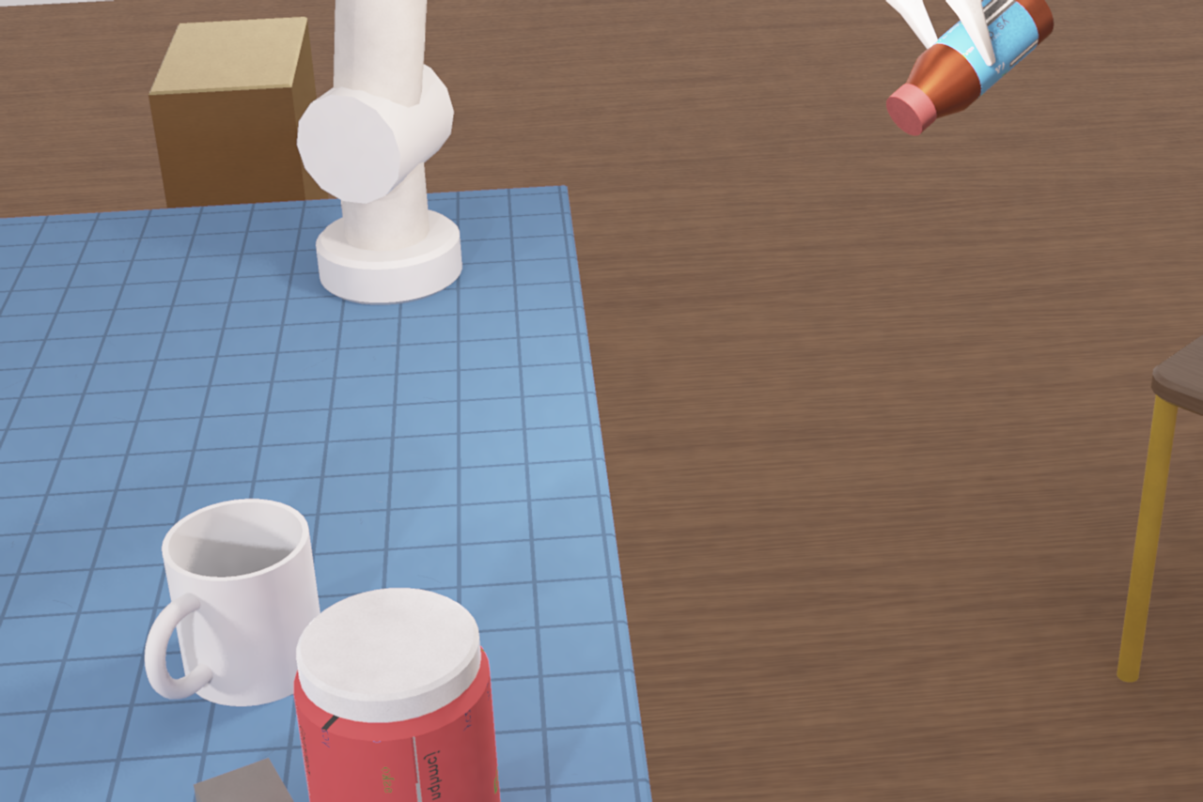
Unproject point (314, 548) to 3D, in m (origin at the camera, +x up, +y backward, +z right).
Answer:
(-0.087, -1.050, -0.168)

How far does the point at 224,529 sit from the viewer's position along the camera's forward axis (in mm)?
955

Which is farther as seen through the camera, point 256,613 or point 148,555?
point 148,555

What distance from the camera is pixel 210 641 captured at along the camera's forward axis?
0.909 m

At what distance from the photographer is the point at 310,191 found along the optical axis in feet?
9.748

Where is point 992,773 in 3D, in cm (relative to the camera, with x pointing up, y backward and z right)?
(-46.5, -224.0, 48.8)

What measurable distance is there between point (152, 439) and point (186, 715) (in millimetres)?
289

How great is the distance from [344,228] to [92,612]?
431mm

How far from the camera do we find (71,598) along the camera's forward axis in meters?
1.015

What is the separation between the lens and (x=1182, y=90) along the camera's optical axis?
428.0 cm

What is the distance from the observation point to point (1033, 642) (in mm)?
2464

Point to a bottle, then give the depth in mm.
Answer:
(964,66), 1104 mm

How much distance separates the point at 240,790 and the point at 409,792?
0.110 metres

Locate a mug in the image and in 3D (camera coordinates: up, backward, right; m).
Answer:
(239,612), at (-0.106, -0.898, -0.182)

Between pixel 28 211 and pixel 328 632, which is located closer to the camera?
pixel 328 632

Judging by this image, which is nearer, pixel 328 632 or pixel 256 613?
pixel 328 632

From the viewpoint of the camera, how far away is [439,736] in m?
0.743

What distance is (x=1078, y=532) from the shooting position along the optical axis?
2692 millimetres

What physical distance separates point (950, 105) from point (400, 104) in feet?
1.293
